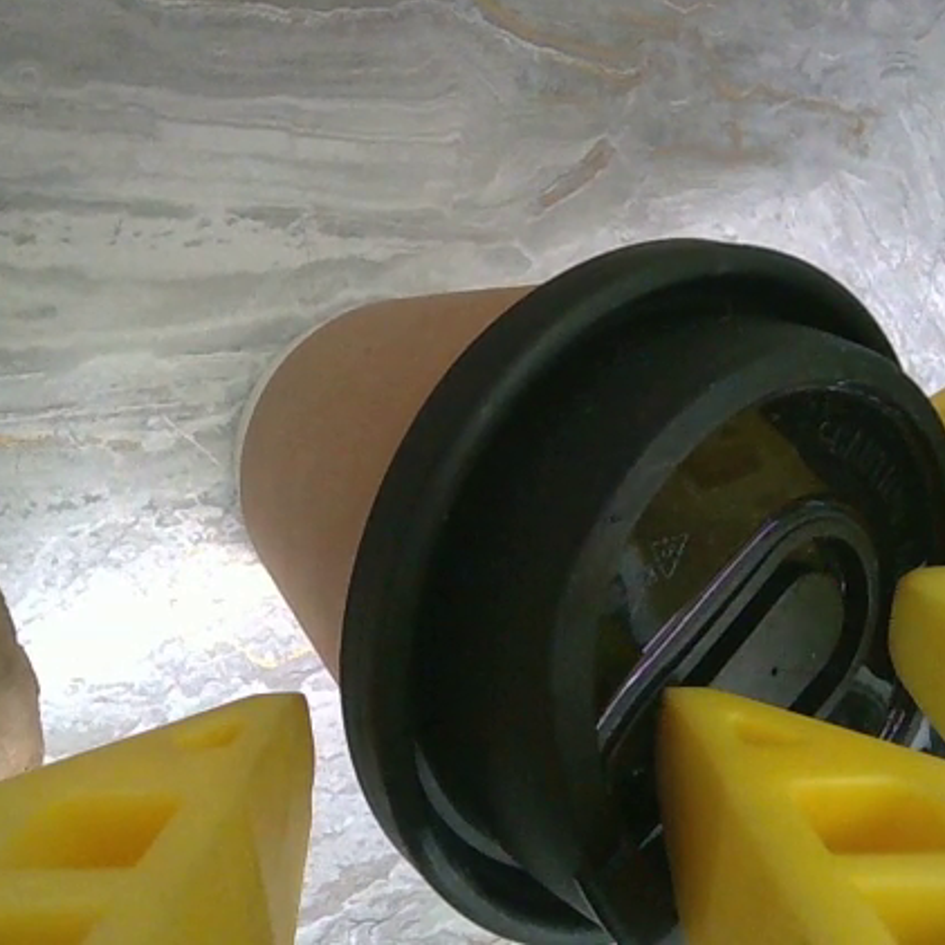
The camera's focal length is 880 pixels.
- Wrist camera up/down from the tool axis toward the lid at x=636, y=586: up
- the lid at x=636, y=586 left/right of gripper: right
